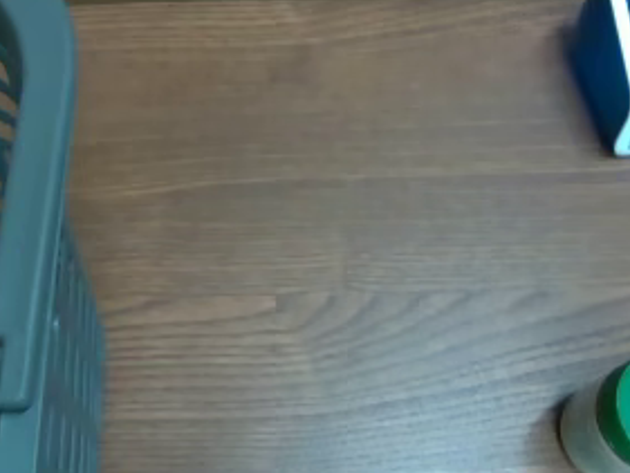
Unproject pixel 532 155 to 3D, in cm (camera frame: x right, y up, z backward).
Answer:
(15.9, 5.8, -55.1)

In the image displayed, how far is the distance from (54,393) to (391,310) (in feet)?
0.837

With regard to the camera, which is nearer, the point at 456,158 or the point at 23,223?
the point at 23,223

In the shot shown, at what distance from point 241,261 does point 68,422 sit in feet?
0.658

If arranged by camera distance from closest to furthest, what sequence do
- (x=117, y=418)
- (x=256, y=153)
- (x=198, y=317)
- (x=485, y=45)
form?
(x=117, y=418) → (x=198, y=317) → (x=256, y=153) → (x=485, y=45)

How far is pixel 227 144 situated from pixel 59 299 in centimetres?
25.3

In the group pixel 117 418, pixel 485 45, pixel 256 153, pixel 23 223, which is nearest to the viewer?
pixel 23 223

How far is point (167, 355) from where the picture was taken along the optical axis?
473 millimetres

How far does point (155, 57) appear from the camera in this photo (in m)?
0.573

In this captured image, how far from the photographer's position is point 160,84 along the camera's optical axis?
563 millimetres

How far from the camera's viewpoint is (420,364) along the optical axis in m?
0.480

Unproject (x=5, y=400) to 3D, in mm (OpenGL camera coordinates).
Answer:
(-86, -46, -195)

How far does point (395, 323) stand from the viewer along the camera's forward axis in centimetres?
49.1

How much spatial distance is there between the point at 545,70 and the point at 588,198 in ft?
0.366

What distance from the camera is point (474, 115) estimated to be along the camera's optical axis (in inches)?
22.20

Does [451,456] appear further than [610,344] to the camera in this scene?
No

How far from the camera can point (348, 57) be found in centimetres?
58.1

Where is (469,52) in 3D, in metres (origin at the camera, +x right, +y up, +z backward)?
(0.119, 0.142, -0.588)

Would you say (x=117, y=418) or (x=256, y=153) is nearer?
(x=117, y=418)

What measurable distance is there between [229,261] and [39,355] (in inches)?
11.89

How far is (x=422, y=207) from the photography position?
0.529 meters

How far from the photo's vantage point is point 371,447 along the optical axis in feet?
1.492
